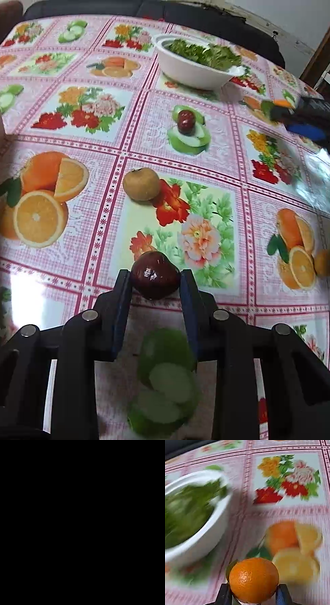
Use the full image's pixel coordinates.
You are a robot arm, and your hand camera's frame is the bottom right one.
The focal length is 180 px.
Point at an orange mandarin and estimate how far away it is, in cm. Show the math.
Pixel: (252, 581)
Endpoints: (230, 590), (278, 572)
Apparent span = √((278 − 230)² + (590 − 572)²) = 51 px
True span ≈ 3.4 cm
Distance = focal length × true span / apparent span = 180 × 3.4 / 51 = 12.0 cm
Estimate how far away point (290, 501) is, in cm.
22.6
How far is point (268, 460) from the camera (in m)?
0.260
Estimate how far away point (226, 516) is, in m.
0.200
